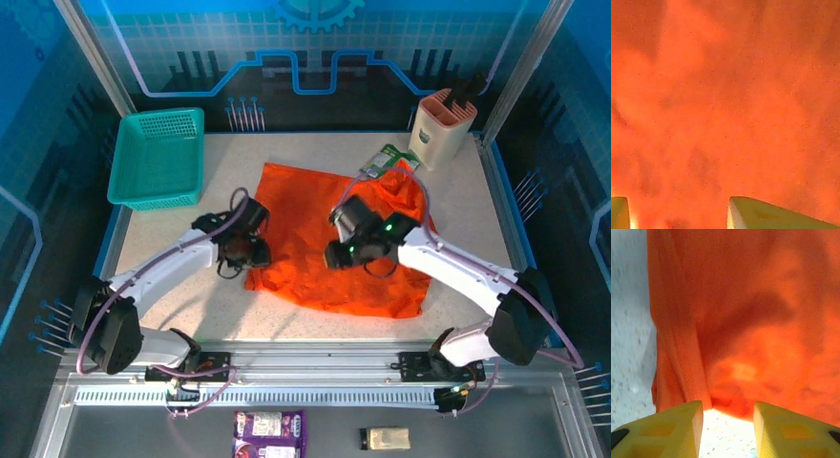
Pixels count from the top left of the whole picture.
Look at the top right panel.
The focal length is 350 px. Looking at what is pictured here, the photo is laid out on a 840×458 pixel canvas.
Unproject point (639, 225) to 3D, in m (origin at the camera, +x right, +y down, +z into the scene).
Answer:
(-0.056, 0.072, 0.229)

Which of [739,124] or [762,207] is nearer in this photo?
[762,207]

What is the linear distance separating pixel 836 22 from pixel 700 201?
0.436 ft

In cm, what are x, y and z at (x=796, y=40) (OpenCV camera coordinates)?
(4.0, -4.2, 20.3)

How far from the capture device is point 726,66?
211mm

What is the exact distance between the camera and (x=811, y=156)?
212 millimetres

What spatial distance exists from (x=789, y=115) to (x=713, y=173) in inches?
2.27

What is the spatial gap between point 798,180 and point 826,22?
9.1cm

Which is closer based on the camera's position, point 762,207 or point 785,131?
point 762,207

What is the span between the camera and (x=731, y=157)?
21.6cm

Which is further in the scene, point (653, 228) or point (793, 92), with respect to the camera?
point (653, 228)

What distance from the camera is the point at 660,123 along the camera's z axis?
21.8 cm

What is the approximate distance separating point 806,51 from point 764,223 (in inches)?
5.57

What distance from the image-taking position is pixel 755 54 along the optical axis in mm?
207

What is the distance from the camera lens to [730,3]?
0.674 feet

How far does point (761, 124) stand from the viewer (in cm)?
21.1

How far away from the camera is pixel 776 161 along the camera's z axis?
21.4cm
